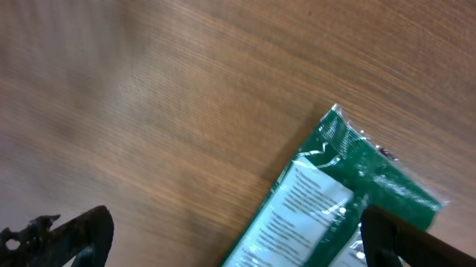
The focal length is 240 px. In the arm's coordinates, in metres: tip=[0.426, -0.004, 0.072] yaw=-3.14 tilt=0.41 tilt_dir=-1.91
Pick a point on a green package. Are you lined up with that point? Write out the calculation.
Green package: pixel (339, 176)
Spot straight below the gripper: (220, 172)
Offset right in the image: about 0.089 m
Offset up in the image: about -0.003 m
Image right, in the arm's axes = (cos(yaw), sin(yaw)) = (cos(-3.14), sin(-3.14)) = (-1.000, -0.002)
Image up, in the arm's axes = (-sin(yaw), cos(yaw)) = (0.002, -1.000)
Move = offset right * image right + offset up * image up = 0.089 * (-1.000, -0.002) + (-0.003) * (0.002, -1.000) = (-0.089, 0.003) m
Goal = tip + move = (0.426, -0.004) + (-0.089, 0.003) = (0.337, -0.001) m
Distance to move = sqrt((-0.089)^2 + 0.003^2) = 0.089 m
Lined up (within 0.02 m)? 0.089 >= 0.02, so no
